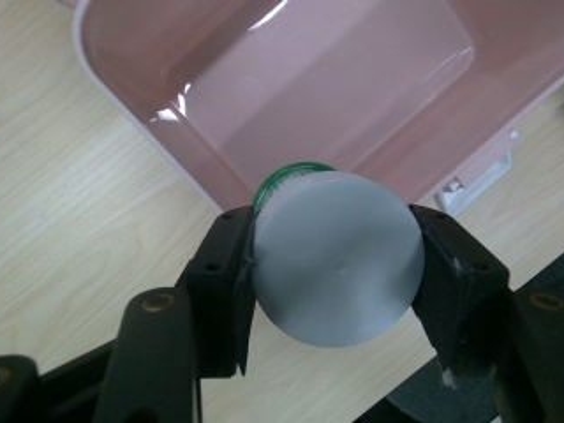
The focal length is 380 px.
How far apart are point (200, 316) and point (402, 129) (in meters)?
0.258

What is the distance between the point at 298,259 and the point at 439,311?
3.3cm

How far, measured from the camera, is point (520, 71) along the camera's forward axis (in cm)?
21.6

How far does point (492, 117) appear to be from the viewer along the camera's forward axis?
19.2cm

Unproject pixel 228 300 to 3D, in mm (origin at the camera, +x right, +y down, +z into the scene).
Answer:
(-10, 17, 74)

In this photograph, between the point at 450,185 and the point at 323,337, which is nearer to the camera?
the point at 323,337

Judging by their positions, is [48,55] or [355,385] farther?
[355,385]

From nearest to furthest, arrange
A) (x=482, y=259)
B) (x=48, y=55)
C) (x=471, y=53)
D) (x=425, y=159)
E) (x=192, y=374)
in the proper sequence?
(x=192, y=374) < (x=482, y=259) < (x=425, y=159) < (x=48, y=55) < (x=471, y=53)

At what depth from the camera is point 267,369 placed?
324mm

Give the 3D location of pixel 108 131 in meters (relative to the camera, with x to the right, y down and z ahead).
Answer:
(-0.124, -0.058, 0.278)

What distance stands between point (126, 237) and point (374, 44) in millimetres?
236

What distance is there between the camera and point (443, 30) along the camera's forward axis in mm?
284

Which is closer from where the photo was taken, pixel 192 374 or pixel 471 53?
pixel 192 374

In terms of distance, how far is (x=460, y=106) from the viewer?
0.803 feet

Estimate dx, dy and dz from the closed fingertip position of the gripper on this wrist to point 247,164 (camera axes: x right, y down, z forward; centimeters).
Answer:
(-3.9, -4.3, 17.7)

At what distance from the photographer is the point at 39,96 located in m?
0.270

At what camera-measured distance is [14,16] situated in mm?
260

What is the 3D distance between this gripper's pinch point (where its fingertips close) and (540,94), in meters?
0.136

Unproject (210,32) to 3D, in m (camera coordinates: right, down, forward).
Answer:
(-0.050, -0.126, 0.271)

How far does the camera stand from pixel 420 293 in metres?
0.092

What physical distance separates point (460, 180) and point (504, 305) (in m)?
0.116

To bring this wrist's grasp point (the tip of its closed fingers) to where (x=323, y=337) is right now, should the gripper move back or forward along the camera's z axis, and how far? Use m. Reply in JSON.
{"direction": "back", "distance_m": 0.023}

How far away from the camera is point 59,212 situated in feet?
0.937

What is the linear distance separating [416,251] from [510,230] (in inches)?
11.17

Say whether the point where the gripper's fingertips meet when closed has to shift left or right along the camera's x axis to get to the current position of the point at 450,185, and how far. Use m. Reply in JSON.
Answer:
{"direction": "right", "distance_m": 0.066}

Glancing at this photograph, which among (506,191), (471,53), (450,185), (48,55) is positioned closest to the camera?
(450,185)

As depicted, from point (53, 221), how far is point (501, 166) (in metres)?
0.301
